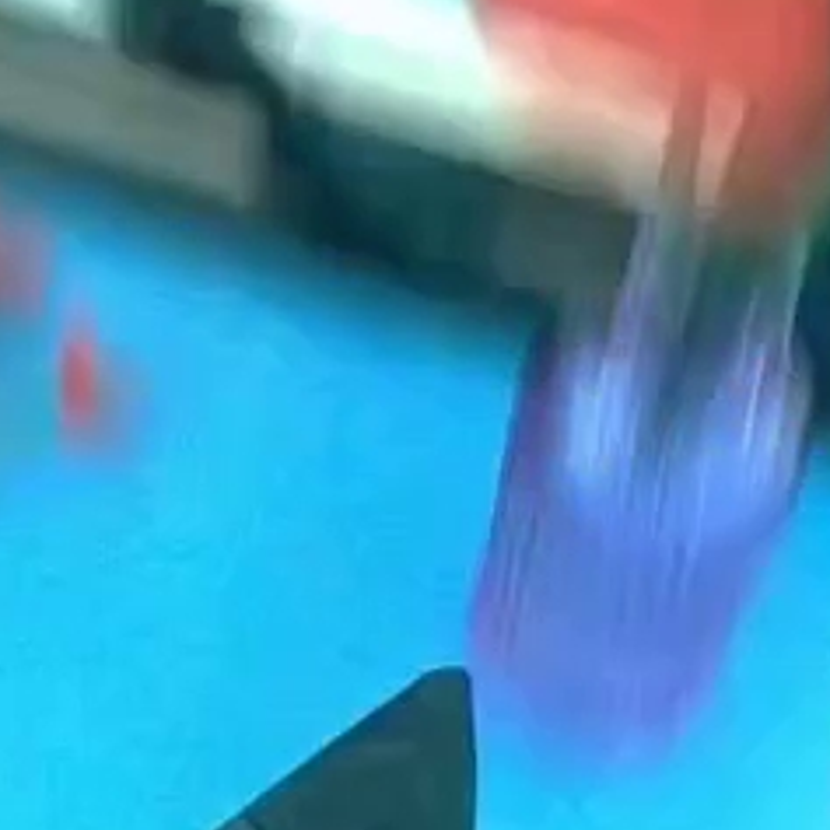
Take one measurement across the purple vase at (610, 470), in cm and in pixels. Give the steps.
Physical size ≈ 5.6 cm
Endpoints: (508, 445), (786, 514)
Size in the image = √((786 − 508)² + (514 − 445)²) = 286 px
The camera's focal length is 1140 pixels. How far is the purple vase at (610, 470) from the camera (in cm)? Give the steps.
Distance from the camera = focal length × physical size / size in the image = 1140 × 5.6 / 286 = 22.3 cm
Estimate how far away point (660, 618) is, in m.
0.233
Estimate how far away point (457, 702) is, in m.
0.098
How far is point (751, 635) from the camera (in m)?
0.298
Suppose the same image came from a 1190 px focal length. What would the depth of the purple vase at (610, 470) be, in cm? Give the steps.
Distance from the camera = focal length × physical size / size in the image = 1190 × 5.6 / 286 = 23.3 cm
